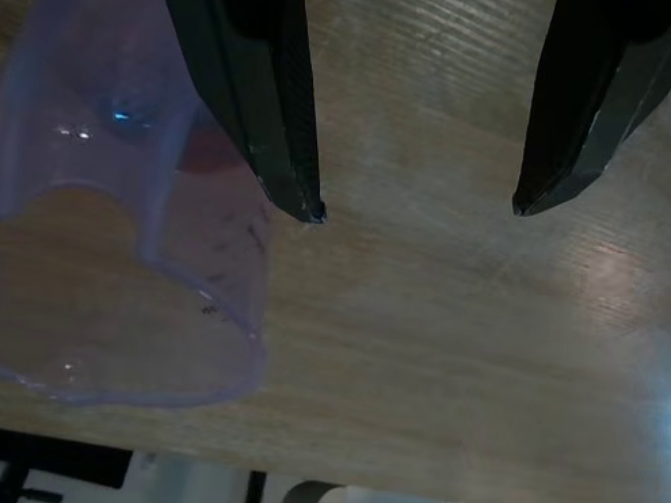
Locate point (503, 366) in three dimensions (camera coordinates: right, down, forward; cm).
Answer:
(11.9, 8.1, 37.3)

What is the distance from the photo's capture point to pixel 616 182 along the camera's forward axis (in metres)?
0.221

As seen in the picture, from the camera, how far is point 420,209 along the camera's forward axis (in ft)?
0.814

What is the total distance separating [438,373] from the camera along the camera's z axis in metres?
0.391

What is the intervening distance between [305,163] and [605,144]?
0.048m

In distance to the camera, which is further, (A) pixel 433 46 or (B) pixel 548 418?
(B) pixel 548 418

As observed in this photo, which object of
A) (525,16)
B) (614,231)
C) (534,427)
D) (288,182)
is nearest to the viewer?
(288,182)

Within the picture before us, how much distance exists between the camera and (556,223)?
0.804ft

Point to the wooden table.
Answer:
[481,355]

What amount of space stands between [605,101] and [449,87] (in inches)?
5.07

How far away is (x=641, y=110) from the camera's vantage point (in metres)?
0.074

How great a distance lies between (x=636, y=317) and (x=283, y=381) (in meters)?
0.259

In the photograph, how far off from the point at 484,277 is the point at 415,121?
0.111 m

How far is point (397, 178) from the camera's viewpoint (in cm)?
23.5

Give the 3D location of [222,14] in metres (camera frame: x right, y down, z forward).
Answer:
(-0.013, -0.028, 0.066)

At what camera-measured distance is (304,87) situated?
0.290 ft

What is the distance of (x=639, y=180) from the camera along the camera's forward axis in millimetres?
219

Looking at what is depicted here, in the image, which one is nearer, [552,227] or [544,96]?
[544,96]
